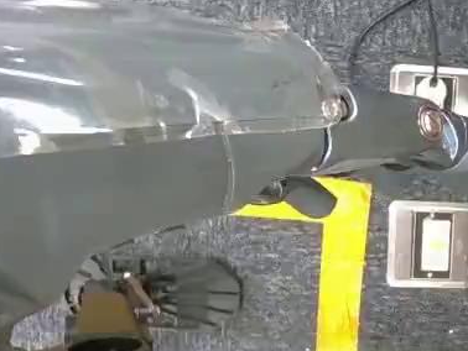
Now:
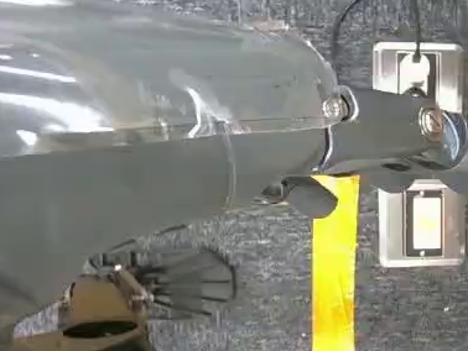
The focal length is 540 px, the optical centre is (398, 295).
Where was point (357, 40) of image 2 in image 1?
[375, 61]
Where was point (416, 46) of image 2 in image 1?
[434, 69]
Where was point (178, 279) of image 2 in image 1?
[186, 289]
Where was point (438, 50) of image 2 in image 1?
[456, 74]
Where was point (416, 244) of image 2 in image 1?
[424, 265]
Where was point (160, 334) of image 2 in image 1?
[165, 342]
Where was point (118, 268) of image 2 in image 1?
[127, 276]
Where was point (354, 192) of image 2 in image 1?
[365, 210]
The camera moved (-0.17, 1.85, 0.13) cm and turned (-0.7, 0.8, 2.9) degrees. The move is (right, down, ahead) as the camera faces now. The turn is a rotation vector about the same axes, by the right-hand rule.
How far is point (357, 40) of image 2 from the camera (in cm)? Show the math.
Match in image 1: (375, 61)
Lens distortion: small
With the camera's turn undone = (375, 61) rotated by (0.7, -0.8, -2.9) degrees = (355, 55)
Shift in y = 55 − 40 = 15 px
Pixels from centre = 55 − 295 = -240 px
Depth = (focal length × move down − pixels from centre × move ahead) ÷ shift = (540 × 1.85 − (-240) × 0.13) ÷ 15 = (999 − (-31.2)) ÷ 15 = 1030.2 ÷ 15 = 68.7 cm
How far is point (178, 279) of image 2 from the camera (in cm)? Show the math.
Match in image 1: (186, 289)
Lens distortion: small
With the camera's turn undone = (186, 289) rotated by (0.7, -0.8, -2.9) degrees = (177, 293)
Shift in y = 293 − 279 = 14 px
Pixels from centre = 293 − 295 = -2 px
Depth = (focal length × move down − pixels from centre × move ahead) ÷ shift = (540 × 1.85 − (-2) × 0.13) ÷ 14 = (999 − (-0.26)) ÷ 14 = 999.26 ÷ 14 = 71.4 cm
